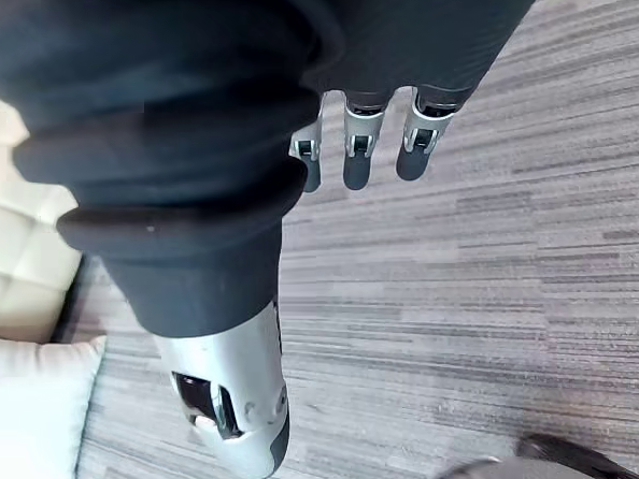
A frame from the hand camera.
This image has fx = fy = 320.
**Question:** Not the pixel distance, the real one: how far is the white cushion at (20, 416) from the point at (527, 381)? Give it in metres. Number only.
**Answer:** 1.117

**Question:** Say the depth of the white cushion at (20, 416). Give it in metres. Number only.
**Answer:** 0.772

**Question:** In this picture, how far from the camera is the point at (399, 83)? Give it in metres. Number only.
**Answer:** 0.077

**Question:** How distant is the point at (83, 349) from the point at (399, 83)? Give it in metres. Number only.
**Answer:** 1.193

